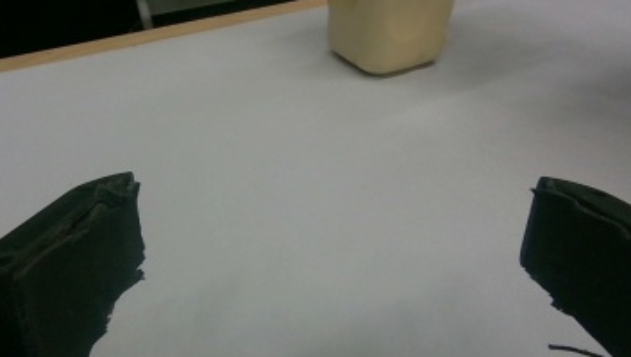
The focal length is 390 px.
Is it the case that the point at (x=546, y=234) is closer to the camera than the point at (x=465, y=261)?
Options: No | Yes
Yes

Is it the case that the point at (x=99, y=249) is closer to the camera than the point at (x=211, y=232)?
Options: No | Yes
Yes

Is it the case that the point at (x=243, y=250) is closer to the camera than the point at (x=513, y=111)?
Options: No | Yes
Yes

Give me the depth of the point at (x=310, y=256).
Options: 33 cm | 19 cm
19 cm

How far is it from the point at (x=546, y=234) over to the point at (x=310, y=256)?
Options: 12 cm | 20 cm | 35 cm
12 cm

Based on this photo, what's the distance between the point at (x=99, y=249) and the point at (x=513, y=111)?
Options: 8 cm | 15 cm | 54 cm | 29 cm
29 cm

